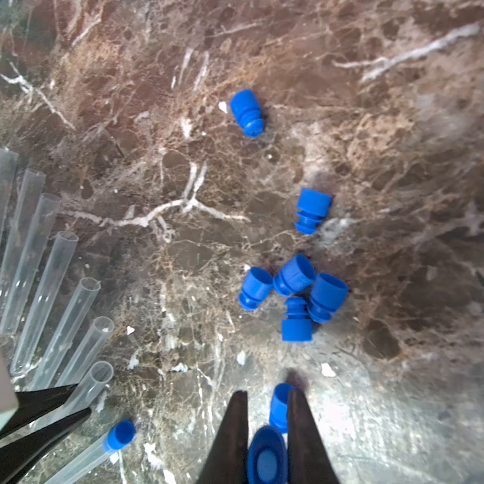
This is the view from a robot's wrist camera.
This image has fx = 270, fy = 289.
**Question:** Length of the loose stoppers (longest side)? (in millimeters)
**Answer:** 22 mm

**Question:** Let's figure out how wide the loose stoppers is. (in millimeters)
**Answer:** 15 mm

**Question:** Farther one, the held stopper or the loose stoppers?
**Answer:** the loose stoppers

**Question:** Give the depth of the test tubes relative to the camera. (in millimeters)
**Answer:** 254 mm

